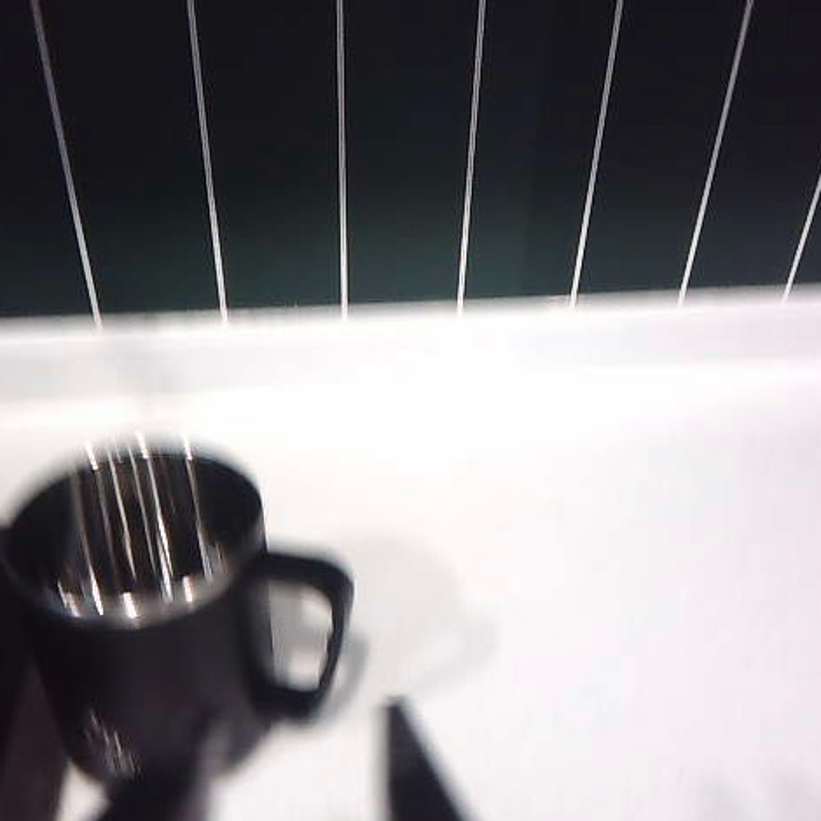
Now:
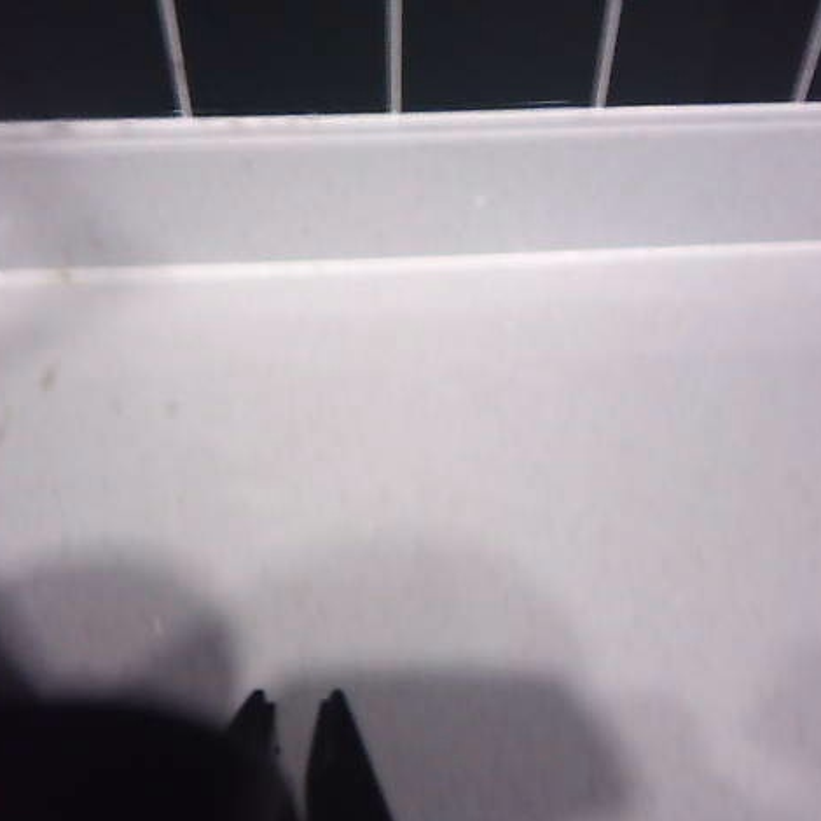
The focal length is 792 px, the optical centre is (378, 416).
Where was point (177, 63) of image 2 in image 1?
[220, 281]
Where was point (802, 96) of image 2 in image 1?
[575, 291]
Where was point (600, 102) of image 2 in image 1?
[460, 297]
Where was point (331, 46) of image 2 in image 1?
[308, 271]
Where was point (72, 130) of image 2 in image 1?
[157, 317]
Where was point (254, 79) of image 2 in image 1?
[264, 288]
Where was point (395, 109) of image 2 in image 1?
[344, 302]
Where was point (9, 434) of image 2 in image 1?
hidden
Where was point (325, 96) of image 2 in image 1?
[304, 296]
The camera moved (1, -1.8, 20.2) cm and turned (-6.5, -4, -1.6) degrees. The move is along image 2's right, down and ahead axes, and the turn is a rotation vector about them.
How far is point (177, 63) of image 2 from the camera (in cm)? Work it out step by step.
In image 1: (220, 281)
Lens distortion: small
Corrected for the turn = (220, 281) rotated by (6.5, 4, 1.6) degrees = (279, 185)
Parallax in y = 185 - 63 = 122 px
Pixels from centre = 185 - 416 = -231 px
Depth = (focal length * move down - pixels from centre * move ahead) / parallax = (792 * (-1.8) - (-231) * 20.2) / 122 = (-1425.6 - (-4666.2)) / 122 = 3240.6 / 122 = 26.6 cm
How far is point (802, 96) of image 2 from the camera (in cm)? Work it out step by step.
In image 1: (575, 291)
Lens distortion: small
Corrected for the turn = (575, 291) rotated by (6.5, 4, 1.6) degrees = (646, 200)
Parallax in x = 646 - 802 = -156 px
Pixels from centre = 646 - 378 = 268 px
Depth = (focal length * move right - pixels from centre * move ahead) / parallax = (792 * 1 - 268 * 20.2) / (-156) = (792 - 5413.6) / (-156) = -4621.6 / (-156) = 29.6 cm
